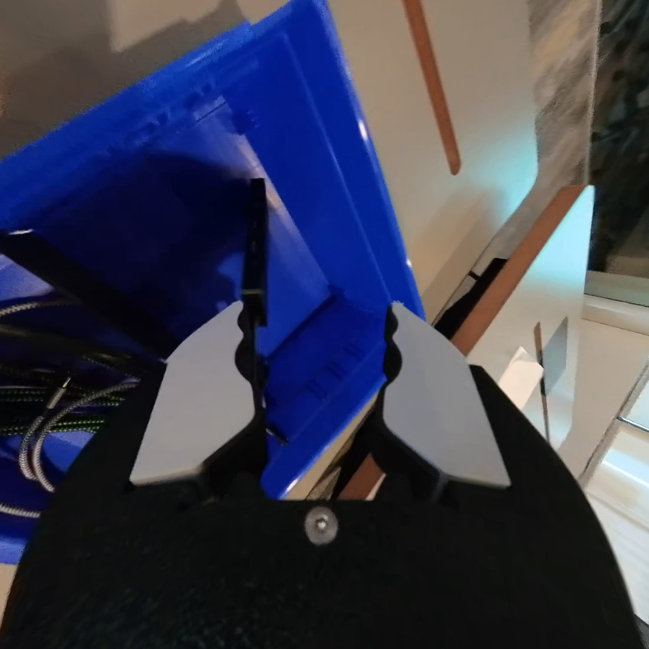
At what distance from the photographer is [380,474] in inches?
14.11

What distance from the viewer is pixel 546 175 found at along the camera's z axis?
197.2 centimetres

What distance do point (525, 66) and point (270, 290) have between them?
16.67 inches

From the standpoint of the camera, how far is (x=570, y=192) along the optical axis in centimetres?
43.1

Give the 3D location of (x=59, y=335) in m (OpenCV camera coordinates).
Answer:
(-0.150, 0.006, 0.158)

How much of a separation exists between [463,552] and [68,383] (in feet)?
0.72

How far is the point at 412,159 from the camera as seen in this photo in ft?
1.00

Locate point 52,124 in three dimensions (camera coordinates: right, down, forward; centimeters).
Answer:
(-14.3, -10.5, 14.8)

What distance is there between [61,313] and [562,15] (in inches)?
95.98

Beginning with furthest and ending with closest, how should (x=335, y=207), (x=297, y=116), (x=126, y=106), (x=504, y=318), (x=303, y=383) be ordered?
(x=504, y=318), (x=303, y=383), (x=335, y=207), (x=297, y=116), (x=126, y=106)

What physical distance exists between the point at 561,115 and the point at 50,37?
2.58 meters

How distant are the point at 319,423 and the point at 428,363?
14.9 cm

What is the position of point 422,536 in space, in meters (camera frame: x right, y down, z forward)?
(0.016, 0.036, 0.049)

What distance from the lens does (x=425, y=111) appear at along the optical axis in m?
0.29

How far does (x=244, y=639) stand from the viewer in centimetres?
3.8

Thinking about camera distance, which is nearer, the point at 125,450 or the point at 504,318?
the point at 125,450

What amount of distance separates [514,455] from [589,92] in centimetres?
292.9

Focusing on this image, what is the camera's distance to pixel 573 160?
2130mm

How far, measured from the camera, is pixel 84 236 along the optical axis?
6.61 inches

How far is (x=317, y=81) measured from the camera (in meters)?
0.14

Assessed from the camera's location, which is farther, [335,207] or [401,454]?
[335,207]

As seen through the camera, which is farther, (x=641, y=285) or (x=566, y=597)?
(x=641, y=285)

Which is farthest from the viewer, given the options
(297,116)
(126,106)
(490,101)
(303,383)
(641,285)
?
(641,285)
